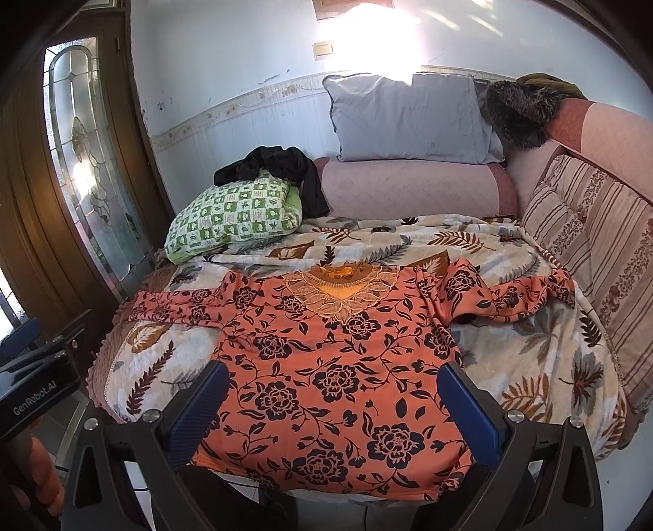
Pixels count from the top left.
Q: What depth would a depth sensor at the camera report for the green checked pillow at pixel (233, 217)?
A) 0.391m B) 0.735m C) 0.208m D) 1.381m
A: B)
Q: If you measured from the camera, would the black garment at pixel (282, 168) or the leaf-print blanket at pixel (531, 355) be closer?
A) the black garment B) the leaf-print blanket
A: B)
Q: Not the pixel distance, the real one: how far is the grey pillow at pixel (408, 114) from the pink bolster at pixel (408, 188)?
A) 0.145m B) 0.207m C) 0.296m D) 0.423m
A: C)
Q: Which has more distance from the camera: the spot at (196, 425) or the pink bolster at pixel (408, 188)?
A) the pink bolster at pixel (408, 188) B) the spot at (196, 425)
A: A)
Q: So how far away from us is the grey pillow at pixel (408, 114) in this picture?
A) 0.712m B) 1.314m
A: A)
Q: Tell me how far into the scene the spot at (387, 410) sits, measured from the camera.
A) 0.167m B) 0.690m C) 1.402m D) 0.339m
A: D)
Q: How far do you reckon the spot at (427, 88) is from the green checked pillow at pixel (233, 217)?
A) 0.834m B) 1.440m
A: A)
